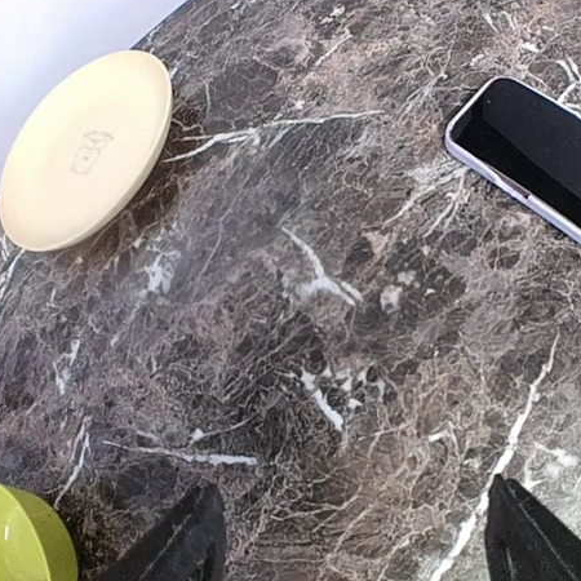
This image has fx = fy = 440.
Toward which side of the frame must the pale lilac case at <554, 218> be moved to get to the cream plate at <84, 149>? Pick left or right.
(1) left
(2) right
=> 1
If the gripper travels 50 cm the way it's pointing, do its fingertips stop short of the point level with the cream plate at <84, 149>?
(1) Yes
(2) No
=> 2
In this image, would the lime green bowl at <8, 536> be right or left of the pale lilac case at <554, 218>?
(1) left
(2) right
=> 1
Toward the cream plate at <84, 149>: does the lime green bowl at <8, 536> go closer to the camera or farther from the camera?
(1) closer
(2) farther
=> 2
